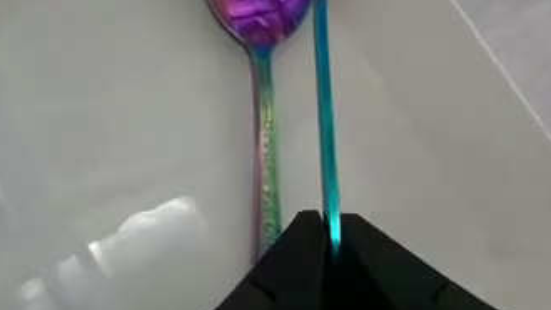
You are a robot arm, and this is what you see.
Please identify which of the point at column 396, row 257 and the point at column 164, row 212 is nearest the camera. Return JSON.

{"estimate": "point at column 396, row 257"}

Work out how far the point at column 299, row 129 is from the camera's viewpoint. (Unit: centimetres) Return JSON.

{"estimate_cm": 19.3}

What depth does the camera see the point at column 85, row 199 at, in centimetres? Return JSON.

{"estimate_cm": 17.5}

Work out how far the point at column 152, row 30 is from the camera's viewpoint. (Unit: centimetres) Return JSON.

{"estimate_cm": 19.2}

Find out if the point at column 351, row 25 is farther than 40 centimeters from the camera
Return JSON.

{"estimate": false}

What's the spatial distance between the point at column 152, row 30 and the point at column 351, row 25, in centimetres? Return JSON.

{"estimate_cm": 7.2}

